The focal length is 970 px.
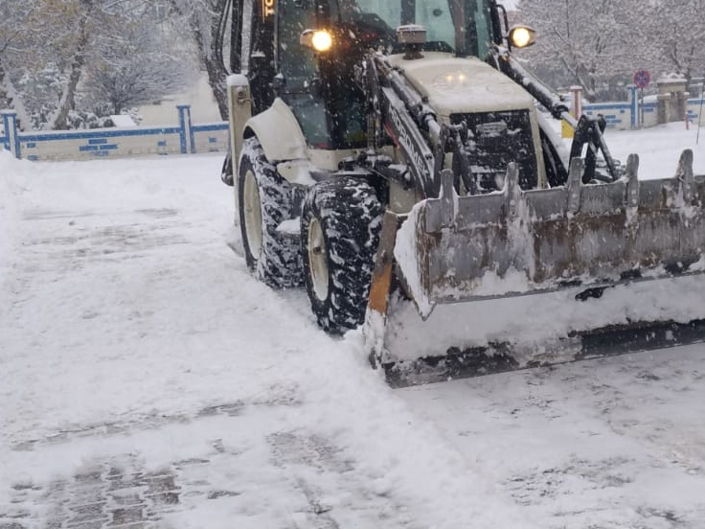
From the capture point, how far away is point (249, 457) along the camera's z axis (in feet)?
14.6

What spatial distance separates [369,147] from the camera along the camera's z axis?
6549 mm

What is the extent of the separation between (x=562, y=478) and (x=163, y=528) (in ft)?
5.11

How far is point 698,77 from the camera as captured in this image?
45004 millimetres

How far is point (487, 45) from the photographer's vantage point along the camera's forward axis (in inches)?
271

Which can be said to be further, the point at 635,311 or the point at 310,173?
the point at 310,173

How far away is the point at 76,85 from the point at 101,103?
8123mm

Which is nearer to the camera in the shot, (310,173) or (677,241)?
(677,241)

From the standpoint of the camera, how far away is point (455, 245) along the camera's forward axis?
476 centimetres

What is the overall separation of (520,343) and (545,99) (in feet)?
5.47

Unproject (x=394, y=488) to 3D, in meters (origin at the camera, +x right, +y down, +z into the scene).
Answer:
(0.18, 0.90, 3.99)

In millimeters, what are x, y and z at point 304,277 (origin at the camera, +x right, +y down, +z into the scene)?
(-333, 86, 7169)

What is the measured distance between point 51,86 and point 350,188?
3909 cm

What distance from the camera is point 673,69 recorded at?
4392cm

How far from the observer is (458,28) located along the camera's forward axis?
6808 mm

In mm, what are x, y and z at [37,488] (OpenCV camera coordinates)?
(-1285, 919, 4325)

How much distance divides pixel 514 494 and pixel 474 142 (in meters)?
2.36

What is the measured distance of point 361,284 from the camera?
596cm

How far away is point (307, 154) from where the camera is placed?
7.01 m

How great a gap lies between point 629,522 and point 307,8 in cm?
457
